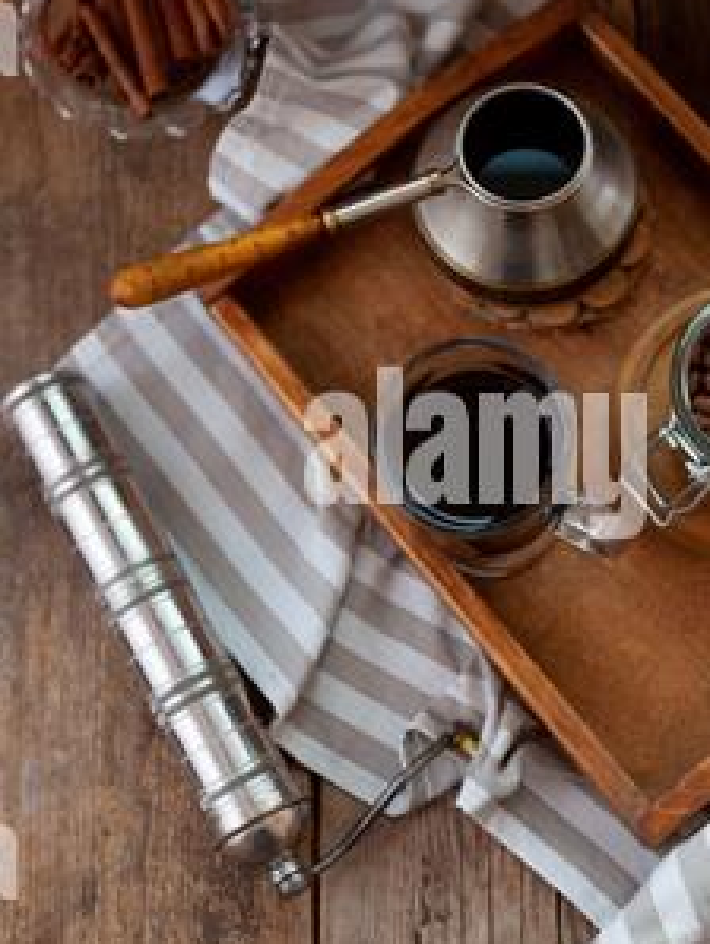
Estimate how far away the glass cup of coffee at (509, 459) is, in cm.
94.8
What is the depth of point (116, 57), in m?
1.021
